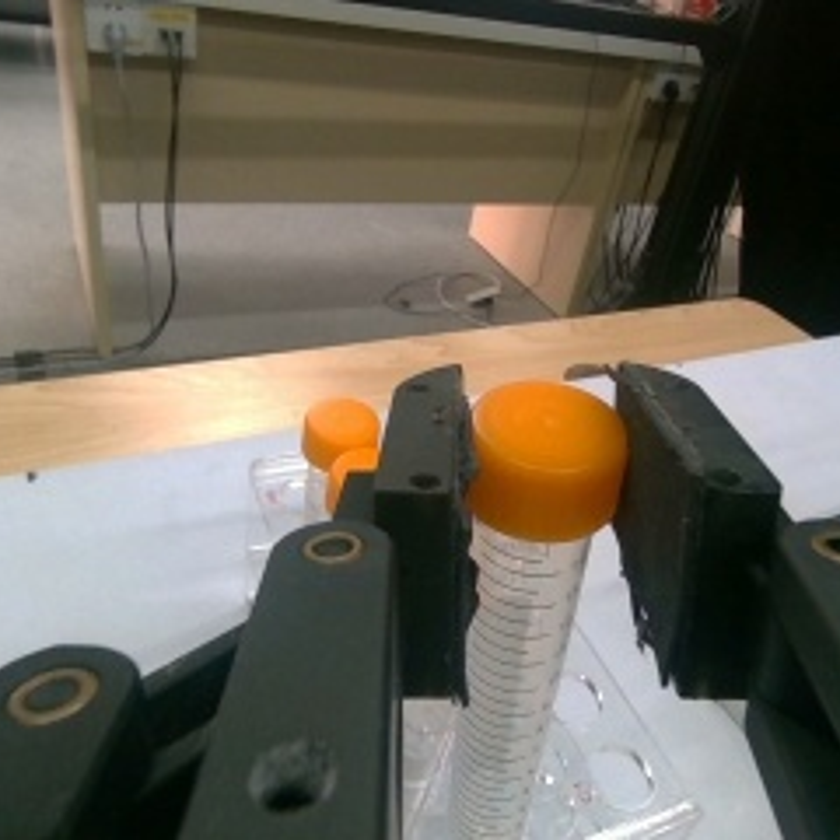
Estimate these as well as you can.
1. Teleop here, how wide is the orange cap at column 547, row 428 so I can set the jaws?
Looks like 2 cm.
